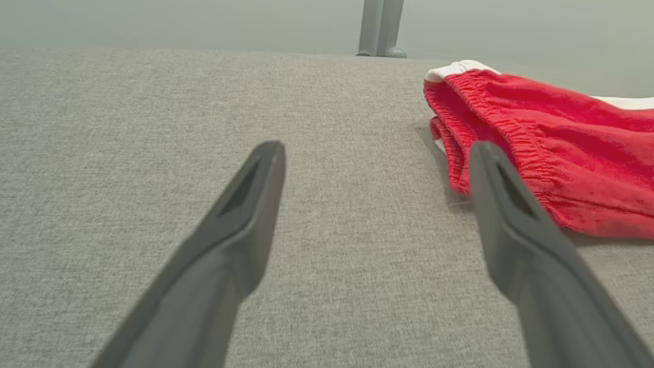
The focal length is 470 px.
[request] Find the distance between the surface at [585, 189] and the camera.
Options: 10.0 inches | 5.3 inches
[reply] 10.0 inches
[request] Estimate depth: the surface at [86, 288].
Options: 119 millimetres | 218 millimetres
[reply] 218 millimetres
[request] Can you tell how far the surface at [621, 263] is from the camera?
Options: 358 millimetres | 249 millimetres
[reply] 249 millimetres
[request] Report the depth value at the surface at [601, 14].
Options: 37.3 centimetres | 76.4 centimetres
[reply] 76.4 centimetres
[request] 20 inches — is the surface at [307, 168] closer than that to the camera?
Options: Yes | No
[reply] Yes
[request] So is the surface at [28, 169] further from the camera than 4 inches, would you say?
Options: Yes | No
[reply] Yes
